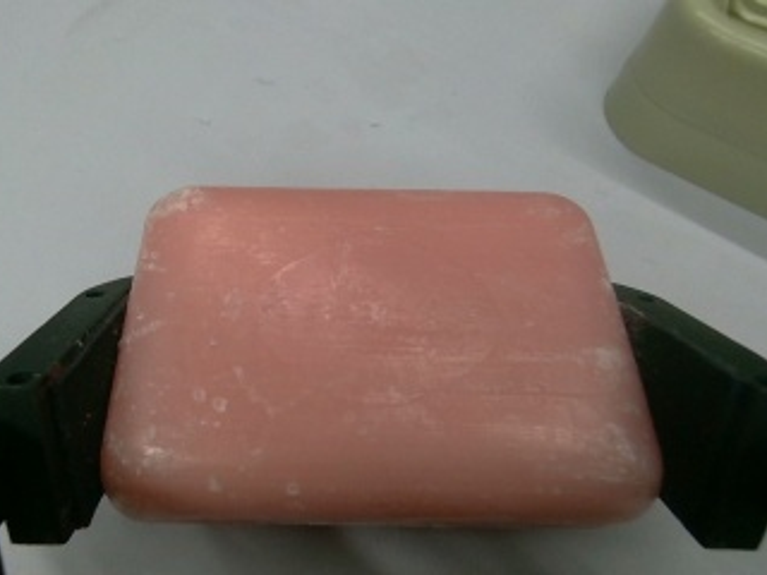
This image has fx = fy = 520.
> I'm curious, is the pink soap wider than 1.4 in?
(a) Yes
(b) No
(a)
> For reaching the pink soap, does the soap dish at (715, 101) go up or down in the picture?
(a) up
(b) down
(b)
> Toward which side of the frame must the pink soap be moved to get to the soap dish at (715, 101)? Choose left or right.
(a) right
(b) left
(a)
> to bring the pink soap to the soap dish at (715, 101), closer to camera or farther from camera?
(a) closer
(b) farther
(b)
